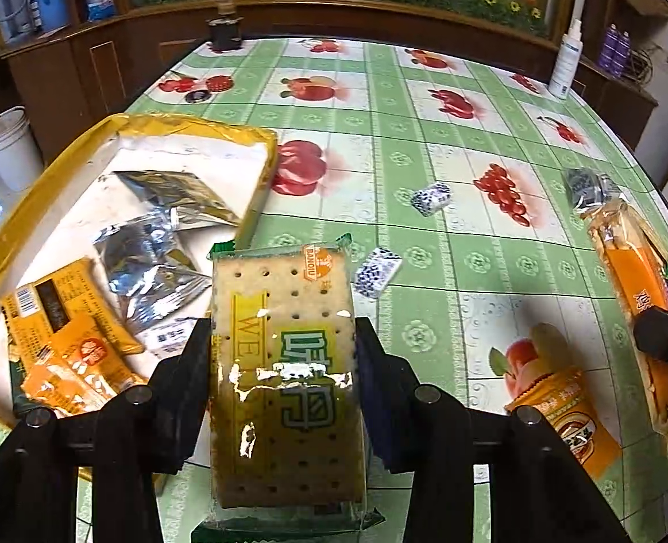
Determine whether the surface at <543, 62> or the surface at <300, 520> is closer to the camera. Tell me briefly.
Closer: the surface at <300, 520>
What's farther from the viewpoint: the surface at <505, 240> or the surface at <37, 18>? Tell me briefly.
My answer is the surface at <37, 18>.
which is nearer, the surface at <188, 201> or the surface at <18, 43>
Tell me briefly.
The surface at <188, 201> is in front.
Find the distance between the surface at <336, 31> and the camera. Tell me briefly.
Around 107.3 cm.
